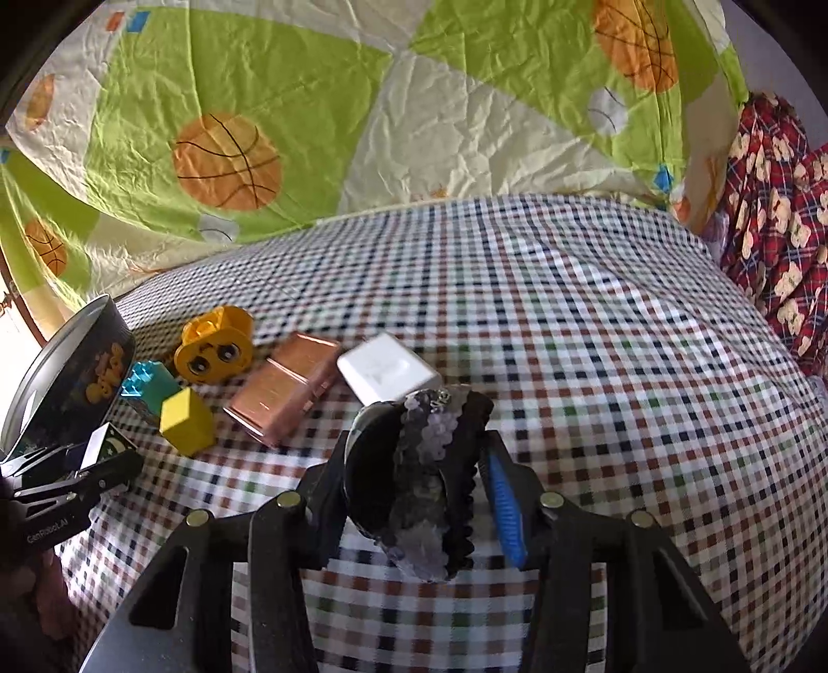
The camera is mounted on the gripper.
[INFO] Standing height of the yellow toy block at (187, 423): 3 cm
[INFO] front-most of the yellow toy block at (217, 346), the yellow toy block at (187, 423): The yellow toy block at (187, 423)
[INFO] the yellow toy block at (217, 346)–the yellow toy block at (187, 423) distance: 6 cm
